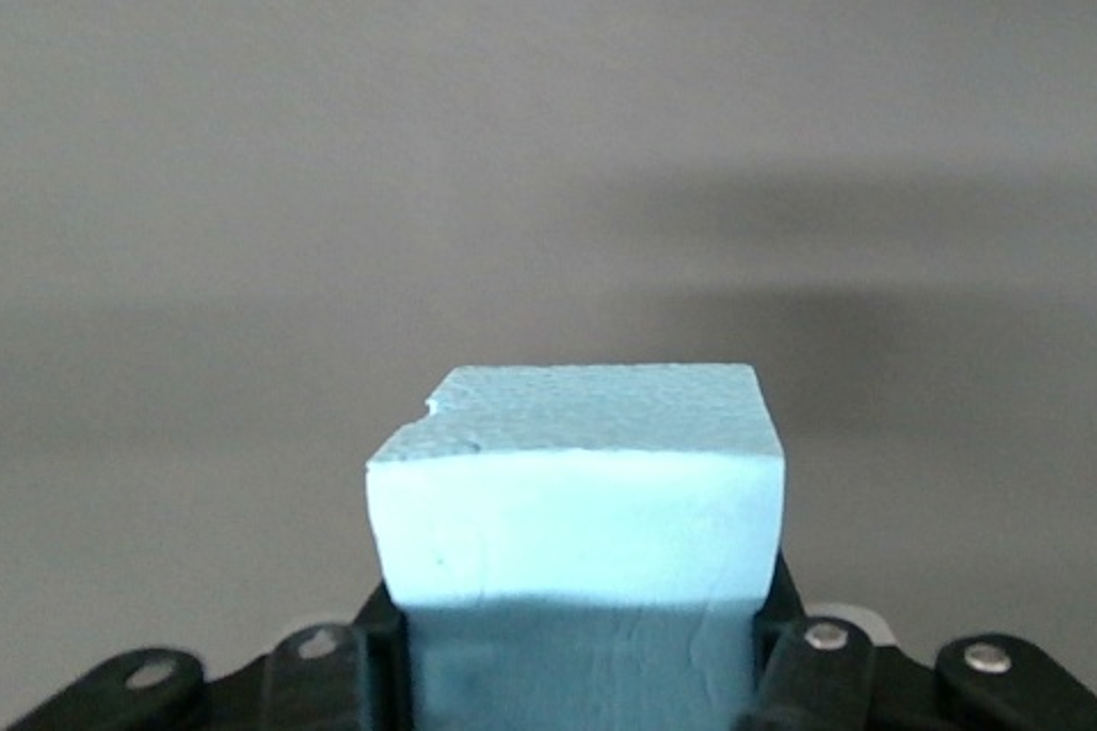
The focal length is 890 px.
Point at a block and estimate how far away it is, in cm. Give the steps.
Position in the image: (572, 517)
Edge pixels: (387, 584), (766, 584)
Apparent size = 766 - 387 = 379 px
Actual size: about 5.2 cm
Distance from the camera = focal length * actual size / apparent size = 890 * 5.2 / 379 = 12.2 cm
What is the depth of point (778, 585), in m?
0.13
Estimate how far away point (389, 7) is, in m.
0.36
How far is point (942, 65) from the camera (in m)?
0.36
